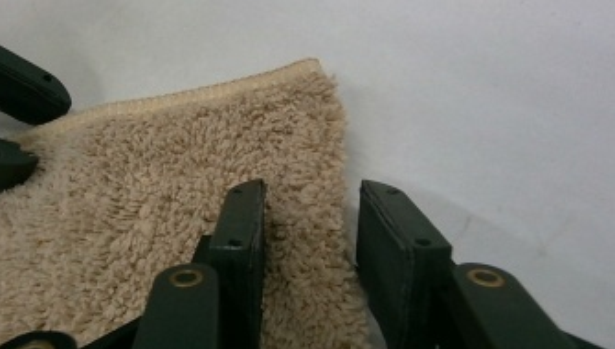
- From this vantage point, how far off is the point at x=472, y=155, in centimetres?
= 12.3
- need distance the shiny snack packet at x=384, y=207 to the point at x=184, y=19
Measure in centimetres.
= not found
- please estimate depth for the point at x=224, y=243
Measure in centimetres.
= 6.8
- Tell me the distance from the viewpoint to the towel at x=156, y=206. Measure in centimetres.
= 10.5
